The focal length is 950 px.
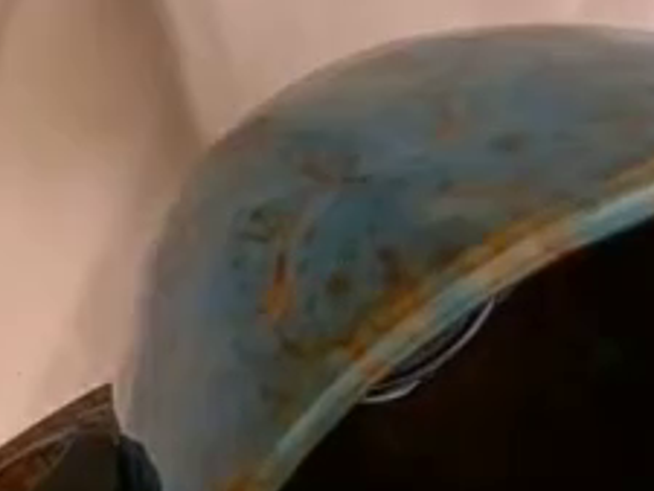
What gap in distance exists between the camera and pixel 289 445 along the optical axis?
0.239ft

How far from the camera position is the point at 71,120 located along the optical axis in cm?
24.0

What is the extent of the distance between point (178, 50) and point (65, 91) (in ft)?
0.149

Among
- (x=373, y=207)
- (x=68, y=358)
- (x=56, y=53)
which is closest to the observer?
(x=373, y=207)

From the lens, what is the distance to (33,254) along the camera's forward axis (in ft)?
0.812

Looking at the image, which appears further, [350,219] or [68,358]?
[68,358]

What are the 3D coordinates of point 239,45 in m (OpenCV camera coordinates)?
(-0.020, -0.044, 0.210)

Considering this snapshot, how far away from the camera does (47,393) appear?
0.859 feet

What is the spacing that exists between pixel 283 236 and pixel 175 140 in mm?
159

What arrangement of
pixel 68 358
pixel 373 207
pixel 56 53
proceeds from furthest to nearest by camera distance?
pixel 68 358 → pixel 56 53 → pixel 373 207

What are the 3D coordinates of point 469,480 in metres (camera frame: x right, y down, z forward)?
(0.022, 0.038, 0.158)

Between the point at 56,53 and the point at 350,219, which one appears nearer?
the point at 350,219

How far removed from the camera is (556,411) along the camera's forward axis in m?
0.158

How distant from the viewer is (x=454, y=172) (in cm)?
9.1

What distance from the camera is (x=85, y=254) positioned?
25.2 centimetres

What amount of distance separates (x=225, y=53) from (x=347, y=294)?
13.7 cm

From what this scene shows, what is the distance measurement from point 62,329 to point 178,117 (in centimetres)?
6.8

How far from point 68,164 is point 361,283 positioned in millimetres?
177

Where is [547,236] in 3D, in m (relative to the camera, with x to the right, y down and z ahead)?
(0.015, 0.000, 0.076)

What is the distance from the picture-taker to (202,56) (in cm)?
20.8

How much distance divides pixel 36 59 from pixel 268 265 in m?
0.160

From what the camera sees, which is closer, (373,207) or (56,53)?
(373,207)

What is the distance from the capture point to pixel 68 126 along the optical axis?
0.787 ft
